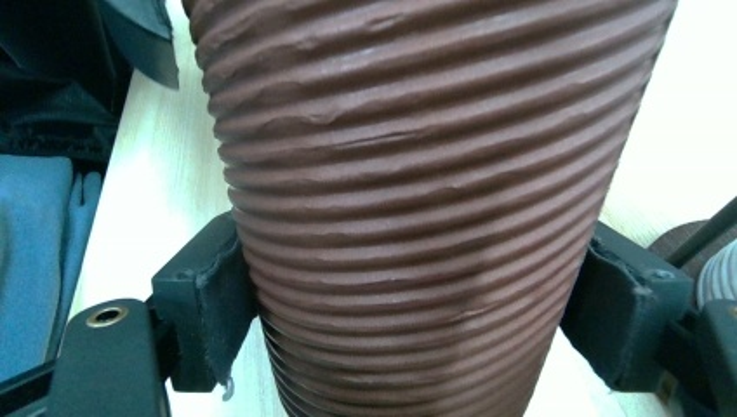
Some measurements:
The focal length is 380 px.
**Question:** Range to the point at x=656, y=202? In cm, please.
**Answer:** ~20.1 centimetres

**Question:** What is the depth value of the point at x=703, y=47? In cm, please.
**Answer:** ~27.2 centimetres

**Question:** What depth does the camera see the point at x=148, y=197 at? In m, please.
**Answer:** ~0.228 metres

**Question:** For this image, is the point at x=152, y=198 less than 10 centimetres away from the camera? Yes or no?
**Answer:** No

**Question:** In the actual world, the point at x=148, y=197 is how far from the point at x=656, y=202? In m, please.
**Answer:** ~0.289 metres

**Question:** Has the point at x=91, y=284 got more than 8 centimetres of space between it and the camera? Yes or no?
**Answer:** Yes

